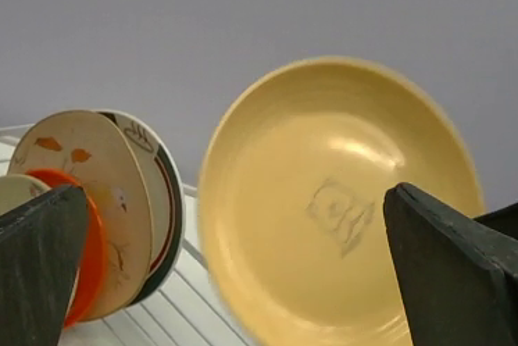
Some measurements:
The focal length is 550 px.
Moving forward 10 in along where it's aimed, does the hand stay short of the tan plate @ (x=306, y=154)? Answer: No
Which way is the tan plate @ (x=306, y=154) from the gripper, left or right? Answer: Hmm, right.
